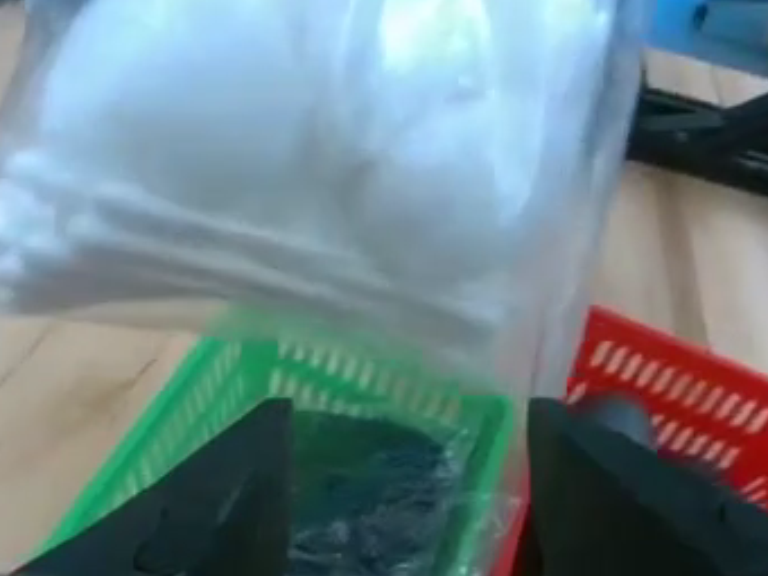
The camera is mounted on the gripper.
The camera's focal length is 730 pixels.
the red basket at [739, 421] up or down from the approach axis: Down.
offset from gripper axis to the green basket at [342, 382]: 2 cm to the left and 7 cm down.
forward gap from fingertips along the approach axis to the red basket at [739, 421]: 18 cm.
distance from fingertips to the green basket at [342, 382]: 19 cm.
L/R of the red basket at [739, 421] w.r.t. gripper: Right.
